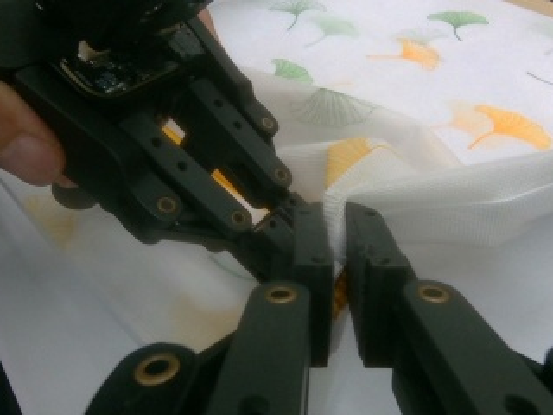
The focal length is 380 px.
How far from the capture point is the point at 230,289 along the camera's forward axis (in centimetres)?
18.2

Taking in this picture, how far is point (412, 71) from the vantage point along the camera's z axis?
301mm

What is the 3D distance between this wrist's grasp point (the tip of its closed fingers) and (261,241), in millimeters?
36

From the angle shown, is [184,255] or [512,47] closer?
[184,255]

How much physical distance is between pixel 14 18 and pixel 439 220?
0.17 meters

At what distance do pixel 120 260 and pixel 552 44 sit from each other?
0.40m

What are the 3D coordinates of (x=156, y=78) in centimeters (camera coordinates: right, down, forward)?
(-4.3, -4.7, 13.9)

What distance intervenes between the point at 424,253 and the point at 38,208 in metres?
0.21

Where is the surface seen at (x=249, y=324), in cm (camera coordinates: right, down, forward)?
(-0.4, 1.9, 6.2)

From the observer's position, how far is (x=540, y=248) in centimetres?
19.6

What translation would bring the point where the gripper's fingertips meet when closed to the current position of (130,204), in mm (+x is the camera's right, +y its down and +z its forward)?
(-65, -7, 20)

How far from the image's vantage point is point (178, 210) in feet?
0.44

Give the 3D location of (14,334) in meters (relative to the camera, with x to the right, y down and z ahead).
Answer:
(-0.114, 0.056, 0.170)

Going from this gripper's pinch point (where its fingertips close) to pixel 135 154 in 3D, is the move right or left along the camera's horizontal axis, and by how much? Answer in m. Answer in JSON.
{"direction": "left", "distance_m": 0.063}

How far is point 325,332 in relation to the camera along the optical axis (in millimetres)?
77

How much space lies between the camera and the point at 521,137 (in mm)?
251

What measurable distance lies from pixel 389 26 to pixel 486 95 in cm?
12.0

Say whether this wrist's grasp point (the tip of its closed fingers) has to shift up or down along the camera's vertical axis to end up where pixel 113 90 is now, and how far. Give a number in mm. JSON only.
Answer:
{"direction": "up", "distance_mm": 46}

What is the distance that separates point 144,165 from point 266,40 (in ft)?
0.79

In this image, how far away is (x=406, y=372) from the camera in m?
0.07

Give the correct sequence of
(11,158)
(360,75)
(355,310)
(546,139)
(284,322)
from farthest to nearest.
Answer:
(360,75) → (546,139) → (11,158) → (355,310) → (284,322)

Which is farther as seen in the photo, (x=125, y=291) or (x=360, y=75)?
(x=360, y=75)

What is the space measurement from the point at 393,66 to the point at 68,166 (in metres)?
0.26

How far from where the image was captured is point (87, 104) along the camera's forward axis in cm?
12.7

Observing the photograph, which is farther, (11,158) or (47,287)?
(47,287)

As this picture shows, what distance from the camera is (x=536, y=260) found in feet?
0.63

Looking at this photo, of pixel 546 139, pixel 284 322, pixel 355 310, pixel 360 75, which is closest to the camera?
pixel 284 322
